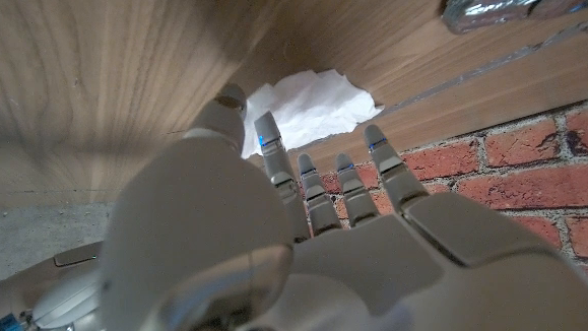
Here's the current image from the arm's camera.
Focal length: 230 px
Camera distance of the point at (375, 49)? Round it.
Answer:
0.16 m
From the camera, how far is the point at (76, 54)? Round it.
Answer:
0.13 m
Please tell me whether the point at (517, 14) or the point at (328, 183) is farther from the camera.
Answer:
The point at (328, 183)
